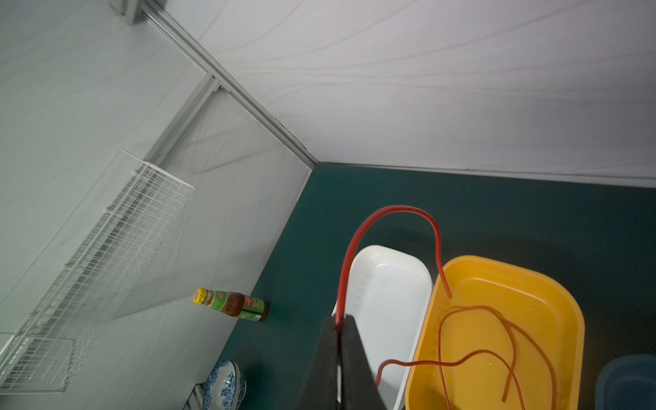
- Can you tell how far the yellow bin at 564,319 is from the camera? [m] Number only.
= 0.297
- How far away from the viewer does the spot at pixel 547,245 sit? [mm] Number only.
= 358
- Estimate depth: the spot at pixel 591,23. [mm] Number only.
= 223
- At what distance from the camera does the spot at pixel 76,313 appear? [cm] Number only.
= 47.1
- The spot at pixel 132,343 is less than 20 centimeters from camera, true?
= nope
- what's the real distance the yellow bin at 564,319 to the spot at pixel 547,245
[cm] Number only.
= 10.4
